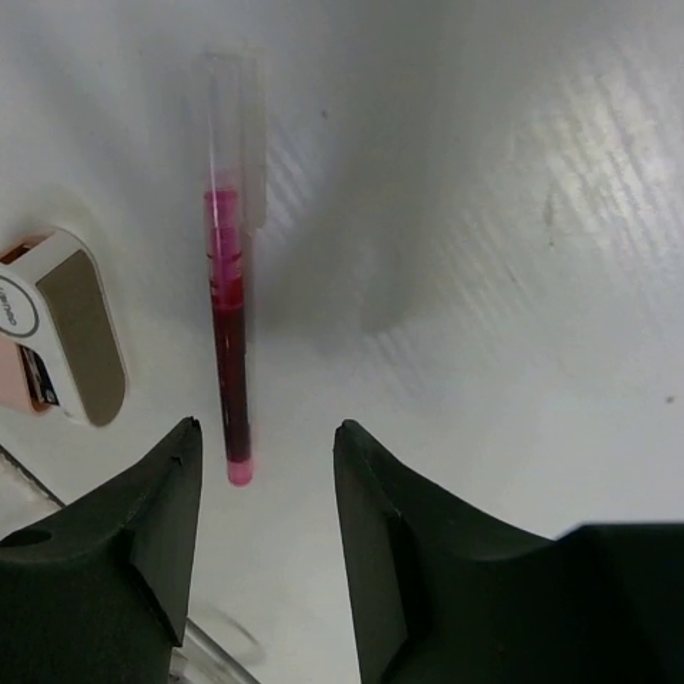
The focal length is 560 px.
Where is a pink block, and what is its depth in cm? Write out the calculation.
Pixel: (47, 349)
Edges: (20, 242), (68, 418)
Apparent size = √((68 − 20)² + (418 − 242)²) = 182 px
Real size ≈ 5.7 cm
Distance from the camera = focal length × real size / apparent size = 560 × 5.7 / 182 = 17.5 cm
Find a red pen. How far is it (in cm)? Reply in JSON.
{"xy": [225, 356], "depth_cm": 17.3}
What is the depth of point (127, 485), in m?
0.097
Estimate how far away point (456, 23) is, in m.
0.114
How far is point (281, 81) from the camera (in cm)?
12.9
